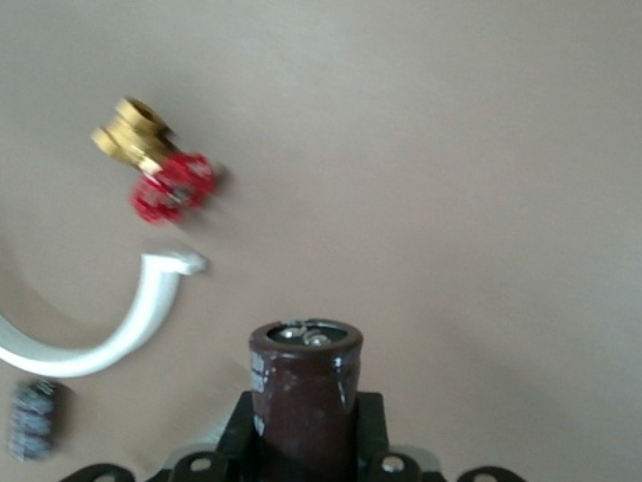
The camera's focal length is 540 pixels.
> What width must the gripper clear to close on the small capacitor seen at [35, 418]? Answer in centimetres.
3.1 centimetres.
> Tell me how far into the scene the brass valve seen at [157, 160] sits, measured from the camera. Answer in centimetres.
31.8 centimetres.
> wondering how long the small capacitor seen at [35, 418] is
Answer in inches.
2.1 inches.
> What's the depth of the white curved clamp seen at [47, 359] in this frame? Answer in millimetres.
360 millimetres.
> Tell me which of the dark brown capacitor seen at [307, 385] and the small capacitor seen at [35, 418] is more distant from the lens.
The small capacitor.
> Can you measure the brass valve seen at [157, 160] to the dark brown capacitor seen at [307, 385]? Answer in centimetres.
22.7 centimetres.
